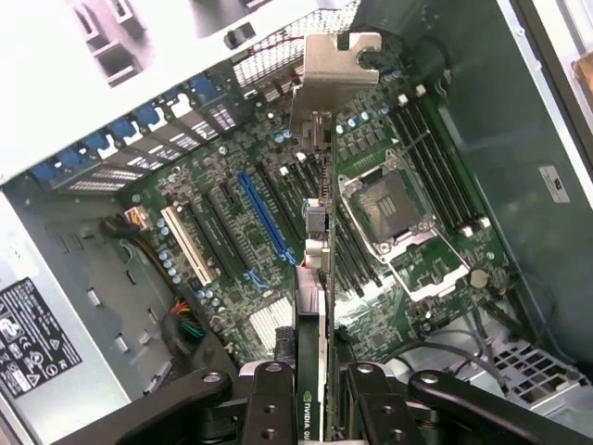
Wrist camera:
Prompt: Where along the depth axis is the point at (173, 343), counting from the camera?
Response: 31.0 centimeters

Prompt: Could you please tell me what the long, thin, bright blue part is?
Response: An expansion card slot

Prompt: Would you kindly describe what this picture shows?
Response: A black gripper holds an NVIDIA card edge-on above the green motherboard inside an open computer case.

Prompt: What's the depth of the processor socket at pixel (389, 199) in this frame?
Response: 37.6 centimeters

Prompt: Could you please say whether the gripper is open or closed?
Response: Closed around a card

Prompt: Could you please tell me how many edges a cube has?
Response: A cube has twelve edges.

Prompt: How far from the camera would you say the point at (249, 184) is?
Response: 36.3 centimeters

Prompt: I'd like the distance from the camera to the point at (476, 156).
Response: 34.9 centimeters

